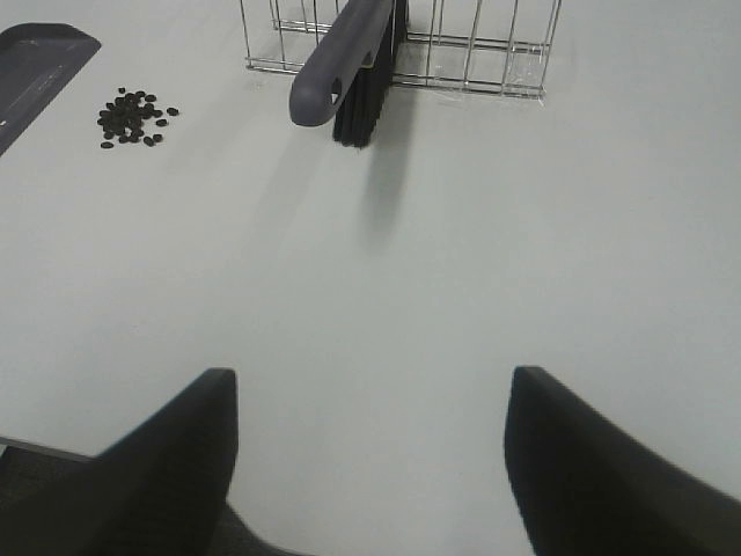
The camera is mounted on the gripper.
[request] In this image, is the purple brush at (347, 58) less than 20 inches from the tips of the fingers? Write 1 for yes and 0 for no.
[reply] 1
